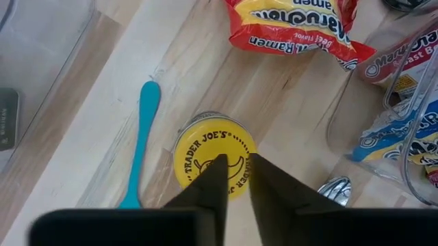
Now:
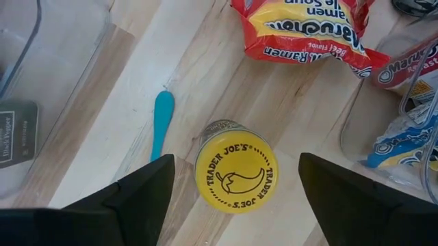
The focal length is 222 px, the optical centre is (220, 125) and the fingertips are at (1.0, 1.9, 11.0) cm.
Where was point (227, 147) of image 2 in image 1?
[206, 134]
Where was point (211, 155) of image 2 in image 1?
[189, 142]
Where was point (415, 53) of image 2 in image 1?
[400, 47]
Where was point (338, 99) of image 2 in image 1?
[326, 93]
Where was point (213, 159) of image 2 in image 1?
[192, 146]
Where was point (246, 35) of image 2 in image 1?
[232, 23]
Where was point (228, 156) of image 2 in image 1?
[207, 143]
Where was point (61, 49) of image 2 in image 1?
[42, 36]
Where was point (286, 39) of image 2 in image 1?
[271, 29]
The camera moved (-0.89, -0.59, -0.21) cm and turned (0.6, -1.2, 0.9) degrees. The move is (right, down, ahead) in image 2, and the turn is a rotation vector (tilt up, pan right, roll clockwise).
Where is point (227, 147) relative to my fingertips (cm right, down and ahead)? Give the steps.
Same point in image 1: (206, 134)
Lens distortion: small
Without the rotation = (206, 134) rotated by (-0.6, 1.2, -0.9) degrees = (211, 137)
Parallax in x = 211 - 227 = -16 px
Pixels from centre = 211 - 220 = -9 px
Depth = (focal length * move right - pixels from centre * move ahead) / parallax = (222 * (-0.89) - (-9) * (-0.21)) / (-16) = (-197.58 - 1.89) / (-16) = -199.47 / (-16) = 12.5 cm
Right of the camera = (x - centre x) * depth / focal length = (227 - 220) * 12.5 / 222 = 0.4 cm
Down from the camera = (y - centre y) * depth / focal length = (147 - 125) * 12.5 / 222 = 1.2 cm
From the fingertips = (right, down, depth) - fingertips = (0.4, 1.2, 12.5) - (1.0, 1.9, 11.0) = (-0.6, -0.7, 1.5) cm
If I closed now, would that point be between the fingertips? no
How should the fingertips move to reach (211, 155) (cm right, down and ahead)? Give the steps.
Same point in image 1: (189, 142)
Lens distortion: small
Without the rotation = (189, 142) rotated by (-0.6, 1.2, -0.9) degrees = (194, 145)
Parallax in x = 194 - 211 = -17 px
Pixels from centre = 194 - 220 = -26 px
Depth = (focal length * move right - pixels from centre * move ahead) / parallax = (222 * (-0.89) - (-26) * (-0.21)) / (-17) = (-197.58 - 5.46) / (-17) = -203.04 / (-17) = 11.9 cm
Right of the camera = (x - centre x) * depth / focal length = (211 - 220) * 11.9 / 222 = -0.5 cm
Down from the camera = (y - centre y) * depth / focal length = (155 - 125) * 11.9 / 222 = 1.6 cm
From the fingertips = (right, down, depth) - fingertips = (-0.5, 1.6, 11.9) - (1.0, 1.9, 11.0) = (-1.5, -0.3, 0.9) cm
If I closed now, would that point be between the fingertips? maybe
